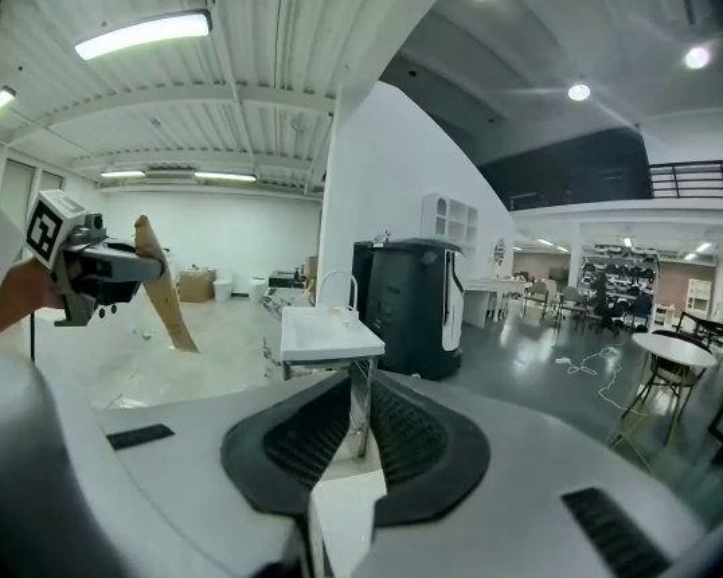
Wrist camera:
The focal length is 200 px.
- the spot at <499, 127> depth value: 4768 millimetres.
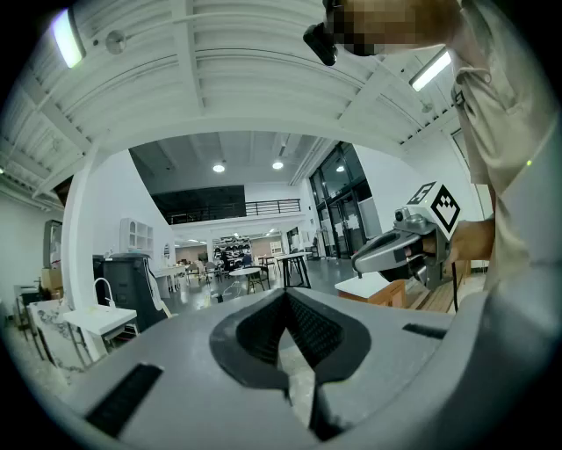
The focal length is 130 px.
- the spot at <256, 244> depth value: 7784 millimetres.
